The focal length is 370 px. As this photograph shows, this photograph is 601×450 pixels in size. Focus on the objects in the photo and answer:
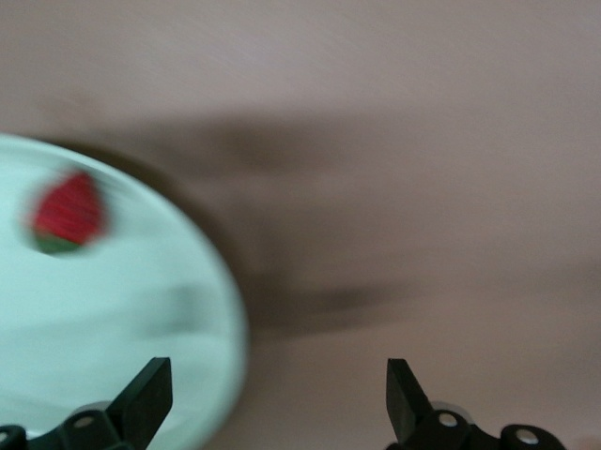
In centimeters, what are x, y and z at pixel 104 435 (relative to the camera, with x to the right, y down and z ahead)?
(-5.3, 5.5, 9.6)

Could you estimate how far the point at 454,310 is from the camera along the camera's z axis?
0.734ft

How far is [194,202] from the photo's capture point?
0.184 meters

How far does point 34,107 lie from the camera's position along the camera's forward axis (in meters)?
0.163

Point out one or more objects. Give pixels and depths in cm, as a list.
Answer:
- pale mint-green plate (141, 292): 19.1 cm

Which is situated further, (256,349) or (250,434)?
(250,434)

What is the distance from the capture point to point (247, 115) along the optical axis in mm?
174

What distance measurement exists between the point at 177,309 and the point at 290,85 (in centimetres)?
13.0

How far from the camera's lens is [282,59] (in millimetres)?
168

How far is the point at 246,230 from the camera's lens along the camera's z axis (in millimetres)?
191

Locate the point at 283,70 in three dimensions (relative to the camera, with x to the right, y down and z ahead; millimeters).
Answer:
(-10, -74, 170)

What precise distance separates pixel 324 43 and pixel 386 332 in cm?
16.5

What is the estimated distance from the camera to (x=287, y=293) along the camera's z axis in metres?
0.206

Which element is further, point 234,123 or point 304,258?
point 304,258

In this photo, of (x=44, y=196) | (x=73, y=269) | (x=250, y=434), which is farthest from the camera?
(x=250, y=434)

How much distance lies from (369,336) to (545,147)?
0.145m

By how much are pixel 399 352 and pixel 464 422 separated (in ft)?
0.426

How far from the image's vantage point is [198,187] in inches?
7.17
